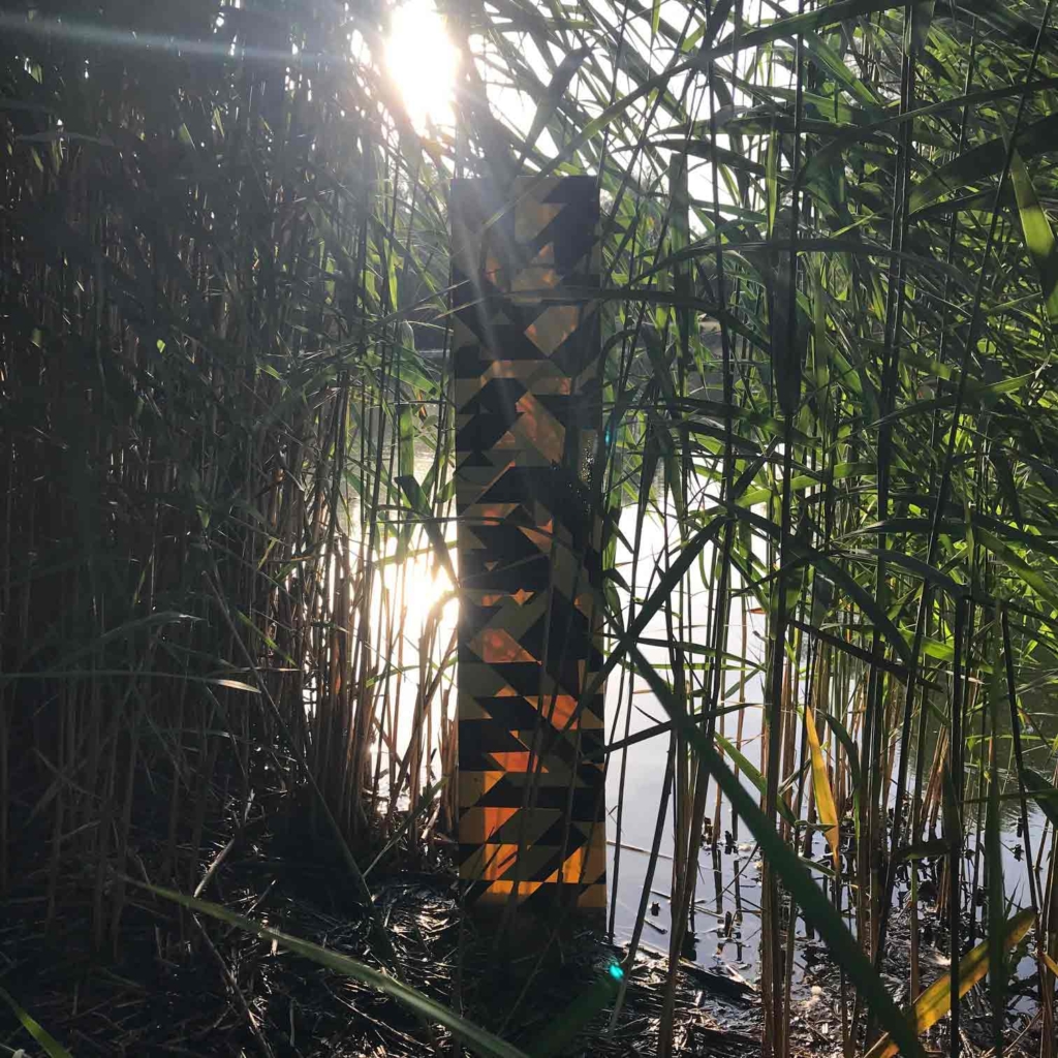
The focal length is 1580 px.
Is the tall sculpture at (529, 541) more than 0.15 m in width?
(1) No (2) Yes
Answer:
2
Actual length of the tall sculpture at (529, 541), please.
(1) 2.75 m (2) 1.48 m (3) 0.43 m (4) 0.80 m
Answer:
2
